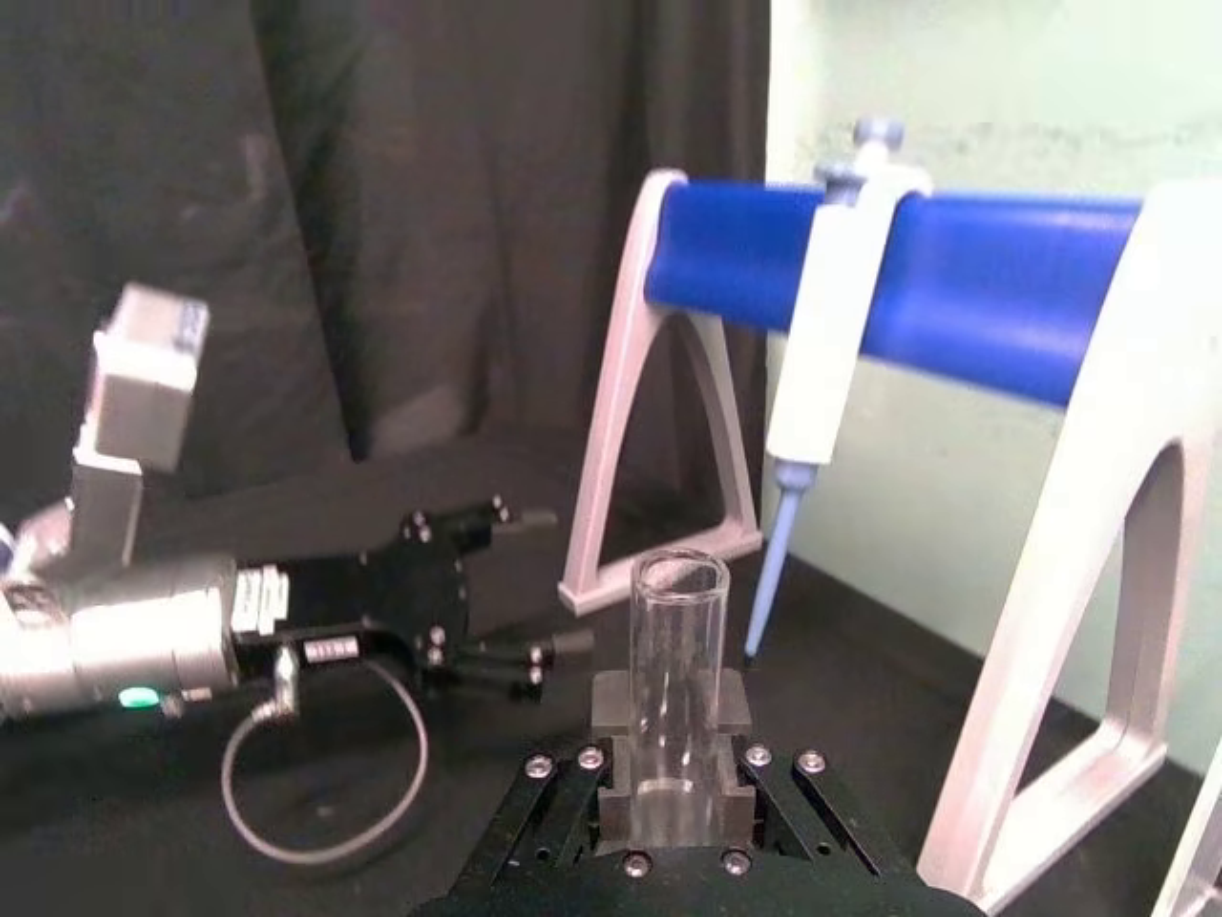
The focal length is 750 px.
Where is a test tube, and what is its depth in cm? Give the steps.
Position in the image: (680, 587)
Edges: (631, 697), (717, 701)
Apparent span = sqrt((717 - 631)**2 + (701 - 697)**2) = 86 px
Real span ~ 1.6 cm
Distance = focal length * real span / apparent span = 750 * 1.6 / 86 = 14.0 cm
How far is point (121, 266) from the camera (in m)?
0.591
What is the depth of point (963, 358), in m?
0.286
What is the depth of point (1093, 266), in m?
0.247
